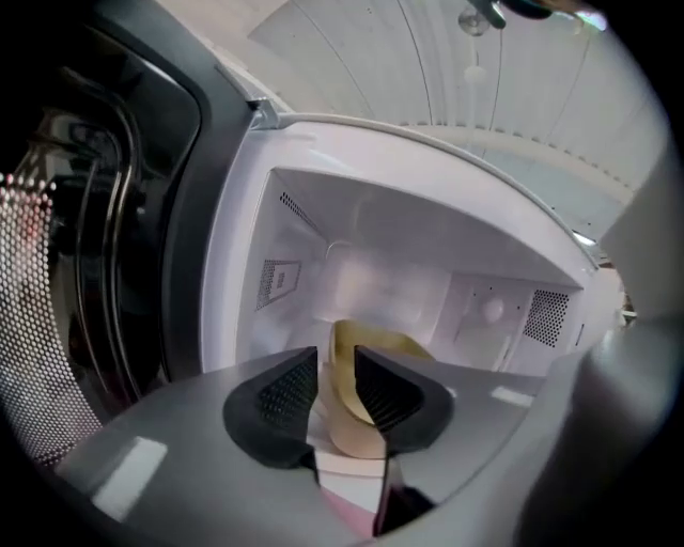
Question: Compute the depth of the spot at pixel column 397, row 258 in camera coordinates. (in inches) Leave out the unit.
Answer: 13.2

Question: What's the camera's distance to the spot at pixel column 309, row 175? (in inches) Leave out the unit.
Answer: 2.9

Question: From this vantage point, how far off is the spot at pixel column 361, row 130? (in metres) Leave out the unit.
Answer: 0.066

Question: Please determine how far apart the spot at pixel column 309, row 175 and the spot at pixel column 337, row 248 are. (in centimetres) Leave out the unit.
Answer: 26.0

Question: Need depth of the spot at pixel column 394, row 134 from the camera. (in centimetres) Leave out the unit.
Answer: 6.4

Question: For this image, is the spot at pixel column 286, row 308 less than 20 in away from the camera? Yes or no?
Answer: Yes.

